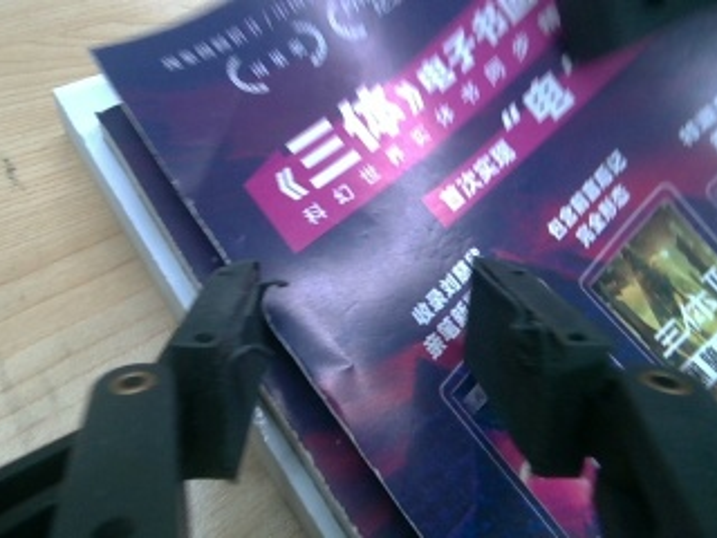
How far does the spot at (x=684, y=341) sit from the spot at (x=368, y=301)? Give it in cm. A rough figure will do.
9 cm or so.

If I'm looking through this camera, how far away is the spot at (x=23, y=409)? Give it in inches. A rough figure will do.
The spot at (x=23, y=409) sits about 5 in away.

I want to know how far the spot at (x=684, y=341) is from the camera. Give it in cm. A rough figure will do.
Approximately 14 cm.

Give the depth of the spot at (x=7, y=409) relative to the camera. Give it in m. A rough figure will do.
It's about 0.12 m away.

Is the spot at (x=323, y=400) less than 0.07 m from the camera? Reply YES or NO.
NO.

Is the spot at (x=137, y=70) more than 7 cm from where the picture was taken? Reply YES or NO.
YES.

